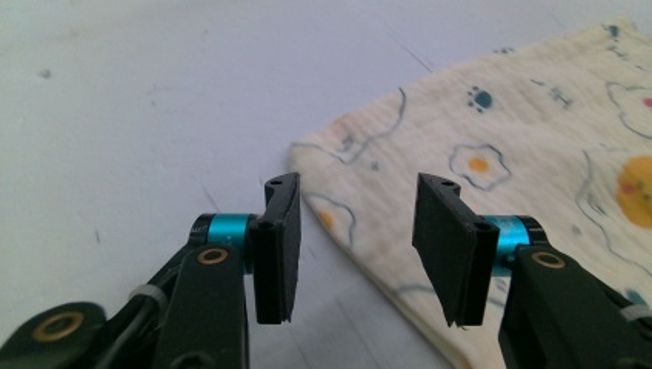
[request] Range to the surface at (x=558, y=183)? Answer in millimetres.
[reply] around 163 millimetres
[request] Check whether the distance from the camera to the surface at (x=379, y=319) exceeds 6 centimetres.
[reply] yes
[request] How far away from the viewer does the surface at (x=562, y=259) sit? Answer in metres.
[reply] around 0.069 metres
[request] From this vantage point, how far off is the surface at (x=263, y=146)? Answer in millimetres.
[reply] around 157 millimetres
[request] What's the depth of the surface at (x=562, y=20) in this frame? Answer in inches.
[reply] around 9.8 inches
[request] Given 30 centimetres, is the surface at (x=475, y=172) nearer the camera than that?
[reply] yes
